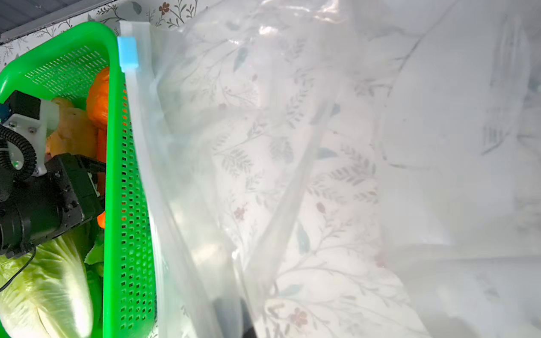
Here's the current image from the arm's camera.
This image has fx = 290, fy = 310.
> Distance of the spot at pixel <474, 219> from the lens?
Approximately 0.246 meters.
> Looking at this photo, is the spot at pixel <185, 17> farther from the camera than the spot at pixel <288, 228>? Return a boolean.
True
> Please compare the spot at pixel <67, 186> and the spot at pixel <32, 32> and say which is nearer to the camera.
I'd say the spot at pixel <67, 186>.
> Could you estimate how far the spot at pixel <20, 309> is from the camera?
It's roughly 0.274 meters from the lens.
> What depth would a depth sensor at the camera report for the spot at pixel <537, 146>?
Maybe 0.239 meters.
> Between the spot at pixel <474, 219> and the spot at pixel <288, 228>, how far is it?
About 0.146 meters.
